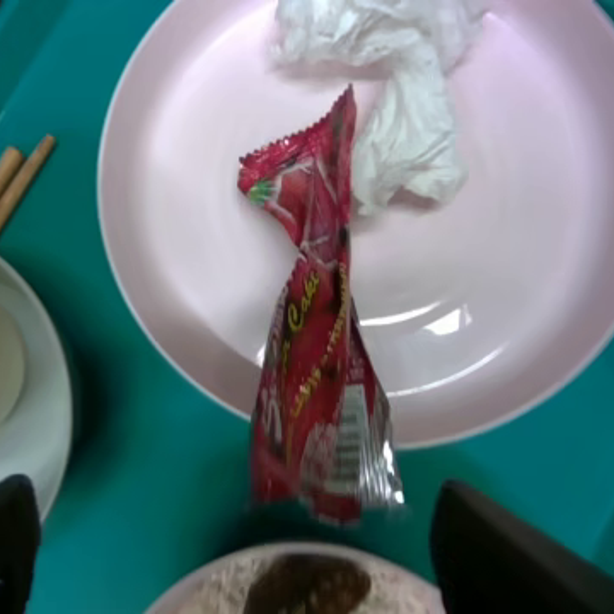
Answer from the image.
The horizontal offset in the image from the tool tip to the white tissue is 63 mm to the right.
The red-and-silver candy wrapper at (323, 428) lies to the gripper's right.
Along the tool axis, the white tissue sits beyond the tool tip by 144 mm.
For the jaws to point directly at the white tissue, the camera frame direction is up.
